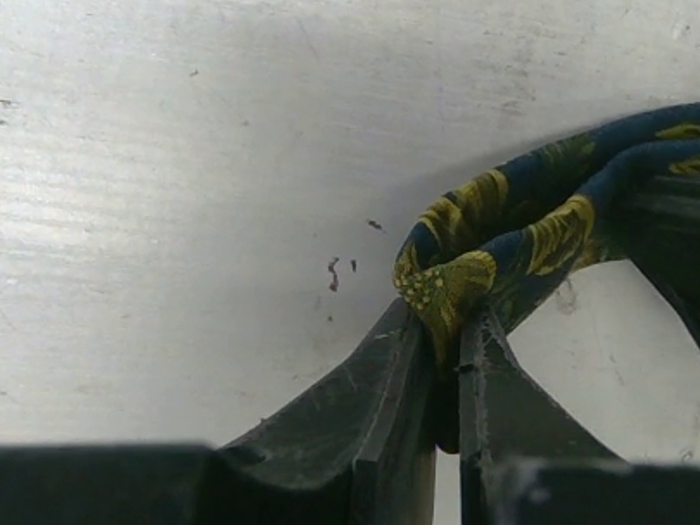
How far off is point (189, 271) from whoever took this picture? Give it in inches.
7in
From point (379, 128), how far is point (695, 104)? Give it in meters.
0.08m
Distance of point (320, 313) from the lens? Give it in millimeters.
196mm
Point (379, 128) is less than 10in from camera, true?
Yes
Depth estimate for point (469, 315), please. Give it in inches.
5in
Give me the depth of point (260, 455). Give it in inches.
3in
